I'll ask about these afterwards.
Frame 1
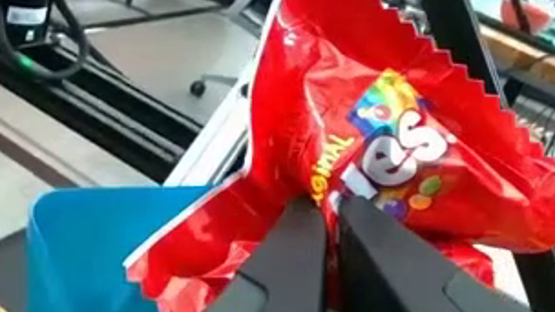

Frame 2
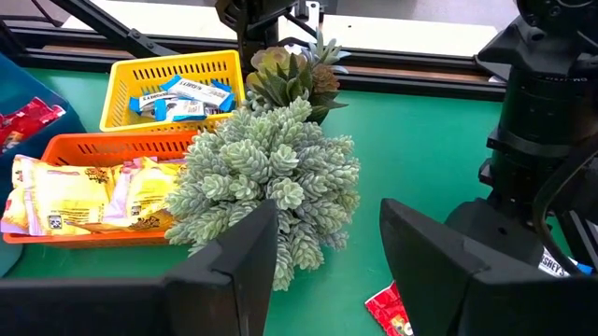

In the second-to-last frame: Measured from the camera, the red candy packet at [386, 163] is 0.106 m away.
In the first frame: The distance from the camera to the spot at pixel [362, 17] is 0.120 m.
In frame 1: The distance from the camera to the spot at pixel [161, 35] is 2.899 m.
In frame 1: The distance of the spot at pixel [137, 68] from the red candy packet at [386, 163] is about 2.442 m.
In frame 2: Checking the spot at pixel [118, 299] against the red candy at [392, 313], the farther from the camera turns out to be the red candy at [392, 313].
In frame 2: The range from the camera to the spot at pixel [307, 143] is 0.231 m.
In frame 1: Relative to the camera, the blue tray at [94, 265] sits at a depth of 0.263 m.
